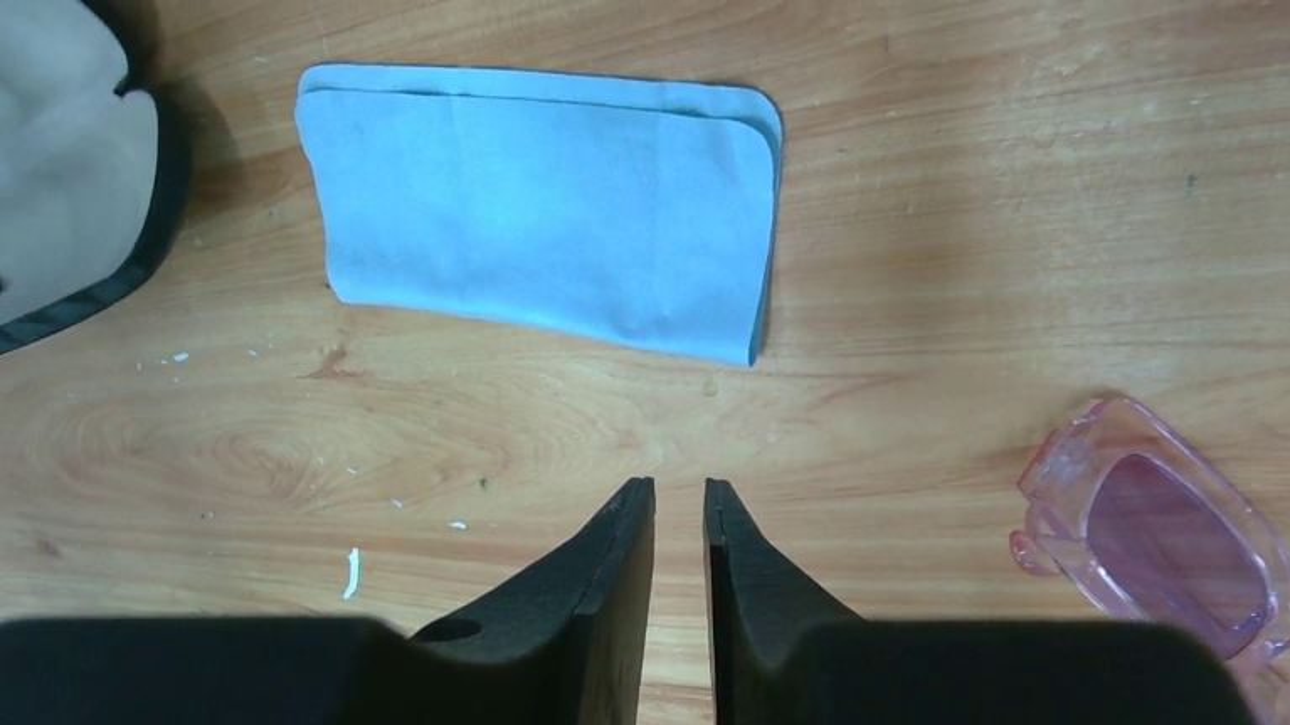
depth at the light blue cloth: 19 cm
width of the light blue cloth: 7 cm
